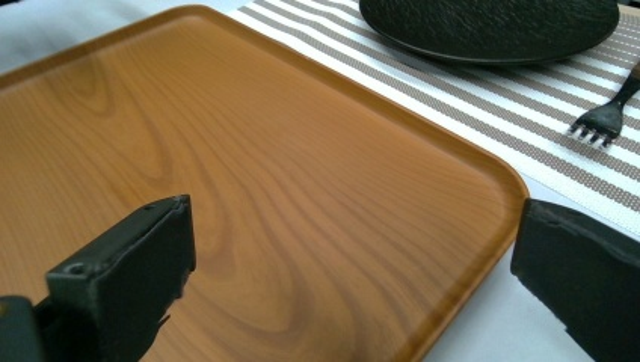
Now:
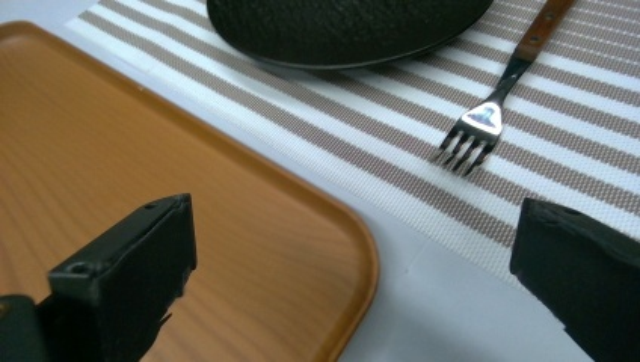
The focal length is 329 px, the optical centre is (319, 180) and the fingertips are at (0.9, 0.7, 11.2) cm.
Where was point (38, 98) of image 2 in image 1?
[212, 59]
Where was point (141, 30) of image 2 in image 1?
[291, 24]
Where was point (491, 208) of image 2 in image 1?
[617, 182]
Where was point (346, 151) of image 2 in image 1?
[480, 126]
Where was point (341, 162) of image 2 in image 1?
[477, 133]
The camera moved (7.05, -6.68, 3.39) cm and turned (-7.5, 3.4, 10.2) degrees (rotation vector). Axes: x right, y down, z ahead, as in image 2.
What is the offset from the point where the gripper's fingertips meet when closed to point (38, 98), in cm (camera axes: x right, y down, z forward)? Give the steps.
In image 1: (212, 59)
Lens distortion: small
Corrected for the turn = (212, 59) rotated by (7.5, -3.4, -10.2) degrees = (158, 29)
Parallax in x = 158 - 38 = 120 px
Pixels from centre = 158 - 319 = -161 px
Depth = (focal length * move right - pixels from centre * move ahead) / parallax = (329 * 7.05 - (-161) * 3.39) / 120 = (2319.45 - (-545.79)) / 120 = 2865.24 / 120 = 23.9 cm
Right of the camera ~ -20.6 cm
Down from the camera ~ -6.0 cm
From the fingertips = (right, down, depth) - fingertips = (-20.6, -6.0, 23.9) - (0.9, 0.7, 11.2) = (-21.5, -6.7, 12.7) cm
If I closed now, would that point be between the fingertips? no
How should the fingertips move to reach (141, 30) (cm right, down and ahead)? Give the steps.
In image 1: (291, 24)
Lens distortion: small
Corrected for the turn = (291, 24) rotated by (7.5, -3.4, -10.2) degrees = (235, -24)
Parallax in x = 235 - 141 = 94 px
Pixels from centre = 235 - 319 = -84 px
Depth = (focal length * move right - pixels from centre * move ahead) / parallax = (329 * 7.05 - (-84) * 3.39) / 94 = (2319.45 - (-284.76)) / 94 = 2604.21 / 94 = 27.7 cm
Right of the camera ~ -15.2 cm
Down from the camera ~ -12.8 cm
From the fingertips = (right, down, depth) - fingertips = (-15.2, -12.8, 27.7) - (0.9, 0.7, 11.2) = (-16.1, -13.5, 16.5) cm
If I closed now, would that point be between the fingertips? no
